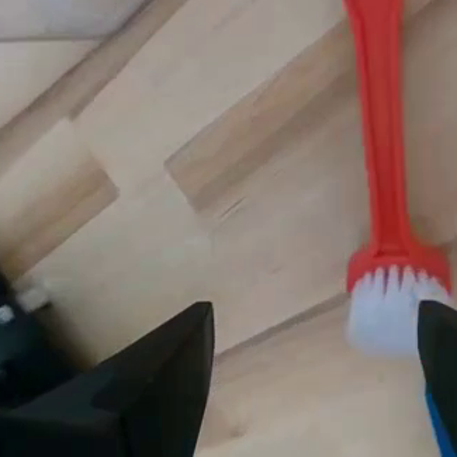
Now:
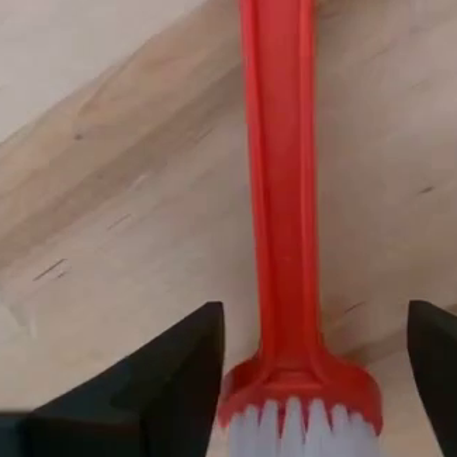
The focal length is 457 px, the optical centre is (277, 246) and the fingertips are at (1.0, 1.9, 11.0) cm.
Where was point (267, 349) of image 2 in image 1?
[376, 238]
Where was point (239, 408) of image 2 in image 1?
[360, 275]
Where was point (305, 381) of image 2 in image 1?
[401, 255]
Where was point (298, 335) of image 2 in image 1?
[394, 226]
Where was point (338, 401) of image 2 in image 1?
[421, 267]
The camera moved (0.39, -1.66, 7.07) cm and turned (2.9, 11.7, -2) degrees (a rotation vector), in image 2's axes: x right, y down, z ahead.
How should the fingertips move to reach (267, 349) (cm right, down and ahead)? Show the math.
Same point in image 1: (376, 238)
Lens distortion: small
Without the rotation = (376, 238) rotated by (-2.9, -11.7, 2) degrees = (281, 263)
Disparity in y = 263 - 349 = -86 px
Pixels from centre = 263 - 246 = 17 px
Depth = (focal length * move down - pixels from centre * move ahead) / disparity = (457 * (-1.66) - 17 * 7.07) / (-86) = (-758.62 - 120.19) / (-86) = -878.81 / (-86) = 10.2 cm
Right of the camera = (x - centre x) * depth / focal length = (267 - 277) * 10.2 / 457 = -0.2 cm
Down from the camera = (y - centre y) * depth / focal length = (349 - 246) * 10.2 / 457 = 2.3 cm
From the fingertips = (right, down, depth) - fingertips = (-0.2, 2.3, 10.2) - (1.0, 1.9, 11.0) = (-1.2, 0.4, -0.8) cm
Is that point where the fingertips would close? yes
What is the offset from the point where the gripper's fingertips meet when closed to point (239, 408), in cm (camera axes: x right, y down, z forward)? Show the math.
Same point in image 1: (360, 275)
Lens distortion: small
Without the rotation = (360, 275) rotated by (-2.9, -11.7, 2) degrees = (264, 299)
Disparity in y = 299 - 408 = -109 px
Pixels from centre = 299 - 246 = 53 px
Depth = (focal length * move down - pixels from centre * move ahead) / disparity = (457 * (-1.66) - 53 * 7.07) / (-109) = (-758.62 - 374.71) / (-109) = -1133.33 / (-109) = 10.4 cm
Right of the camera = (x - centre x) * depth / focal length = (239 - 277) * 10.4 / 457 = -0.9 cm
Down from the camera = (y - centre y) * depth / focal length = (408 - 246) * 10.4 / 457 = 3.7 cm
From the fingertips = (right, down, depth) - fingertips = (-0.9, 3.7, 10.4) - (1.0, 1.9, 11.0) = (-1.9, 1.8, -0.6) cm
Is that point where the fingertips would close? maybe
